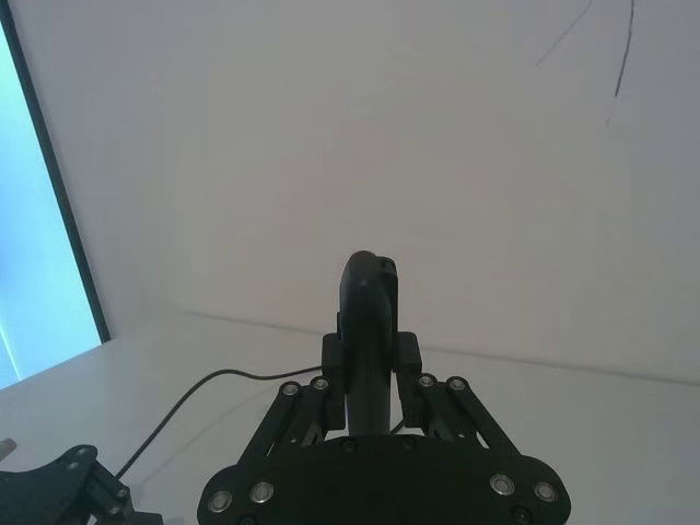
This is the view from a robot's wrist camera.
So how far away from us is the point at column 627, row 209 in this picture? 461 mm
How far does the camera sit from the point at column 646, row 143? 433 mm
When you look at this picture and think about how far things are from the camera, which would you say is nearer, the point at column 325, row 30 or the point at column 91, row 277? the point at column 325, row 30
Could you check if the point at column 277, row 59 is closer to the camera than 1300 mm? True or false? true
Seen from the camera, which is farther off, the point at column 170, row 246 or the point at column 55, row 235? the point at column 55, row 235
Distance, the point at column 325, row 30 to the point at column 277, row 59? 84 mm
